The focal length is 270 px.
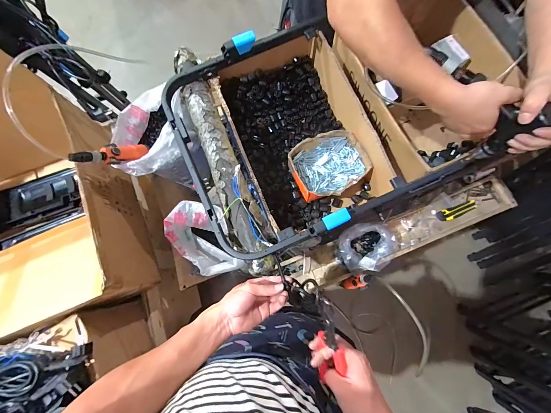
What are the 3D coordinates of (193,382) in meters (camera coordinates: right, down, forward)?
(-0.117, 0.252, 0.381)

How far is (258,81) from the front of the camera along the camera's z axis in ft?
2.593

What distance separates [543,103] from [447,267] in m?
1.207

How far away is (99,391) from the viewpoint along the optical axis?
1.107ft

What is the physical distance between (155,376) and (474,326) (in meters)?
1.527

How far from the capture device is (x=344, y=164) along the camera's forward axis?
2.453 ft

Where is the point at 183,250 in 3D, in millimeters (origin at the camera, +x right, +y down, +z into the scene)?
(-257, 124, 745)

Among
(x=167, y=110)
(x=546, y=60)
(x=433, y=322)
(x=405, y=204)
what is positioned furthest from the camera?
(x=433, y=322)

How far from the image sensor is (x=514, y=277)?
1.334 m

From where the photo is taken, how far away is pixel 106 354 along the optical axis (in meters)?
0.598

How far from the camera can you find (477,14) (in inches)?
28.74

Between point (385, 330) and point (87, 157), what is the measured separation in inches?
55.55

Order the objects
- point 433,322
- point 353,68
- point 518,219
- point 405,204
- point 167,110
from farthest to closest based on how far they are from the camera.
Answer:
point 433,322 → point 518,219 → point 405,204 → point 353,68 → point 167,110

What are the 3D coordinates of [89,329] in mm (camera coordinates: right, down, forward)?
(-410, 271, 588)

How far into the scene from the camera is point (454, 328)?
136.7 cm

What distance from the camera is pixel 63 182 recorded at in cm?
88.4

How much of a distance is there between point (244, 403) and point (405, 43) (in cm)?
54.8

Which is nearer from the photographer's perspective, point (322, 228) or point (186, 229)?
point (322, 228)

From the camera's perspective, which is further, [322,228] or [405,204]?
[405,204]

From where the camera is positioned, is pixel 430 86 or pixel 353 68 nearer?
pixel 430 86

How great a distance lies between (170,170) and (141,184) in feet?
0.915

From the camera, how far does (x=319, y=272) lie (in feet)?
2.939

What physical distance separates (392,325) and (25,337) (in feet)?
4.493
